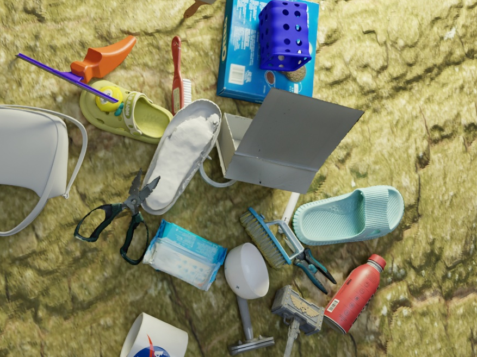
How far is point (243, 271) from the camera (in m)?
0.93
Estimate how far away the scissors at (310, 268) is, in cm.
103.5
